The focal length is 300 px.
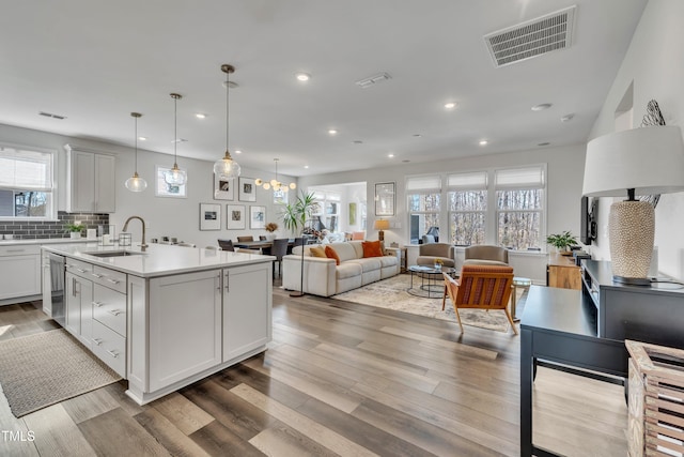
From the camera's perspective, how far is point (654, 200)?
6.18 feet

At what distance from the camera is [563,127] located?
4871 mm

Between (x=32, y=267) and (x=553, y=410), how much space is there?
6.83 meters

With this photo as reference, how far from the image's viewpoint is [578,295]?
84.1 inches

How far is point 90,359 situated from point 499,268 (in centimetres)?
421

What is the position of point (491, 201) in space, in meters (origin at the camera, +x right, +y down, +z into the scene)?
(3.40, -0.61, 6.89)

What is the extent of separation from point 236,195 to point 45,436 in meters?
6.94

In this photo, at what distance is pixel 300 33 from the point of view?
8.02 ft

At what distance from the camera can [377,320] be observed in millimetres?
3961

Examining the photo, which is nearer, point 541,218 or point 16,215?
point 16,215

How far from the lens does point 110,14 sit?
87.9 inches

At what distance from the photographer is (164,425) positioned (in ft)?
6.29

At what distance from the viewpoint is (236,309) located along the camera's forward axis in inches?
106

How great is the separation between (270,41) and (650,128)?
256 centimetres

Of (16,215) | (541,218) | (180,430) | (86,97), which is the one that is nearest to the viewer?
(180,430)

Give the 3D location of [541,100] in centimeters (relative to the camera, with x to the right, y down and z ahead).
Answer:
(248, -159, 375)

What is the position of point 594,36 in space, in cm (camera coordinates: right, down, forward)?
(207, -156, 247)

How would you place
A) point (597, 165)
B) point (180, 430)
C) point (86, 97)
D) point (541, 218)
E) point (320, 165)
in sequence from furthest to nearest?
point (320, 165)
point (541, 218)
point (86, 97)
point (180, 430)
point (597, 165)

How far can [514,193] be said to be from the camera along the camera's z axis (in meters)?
6.69

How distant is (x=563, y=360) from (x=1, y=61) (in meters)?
5.04

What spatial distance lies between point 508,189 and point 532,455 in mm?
6263

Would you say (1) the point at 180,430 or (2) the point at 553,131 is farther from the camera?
(2) the point at 553,131
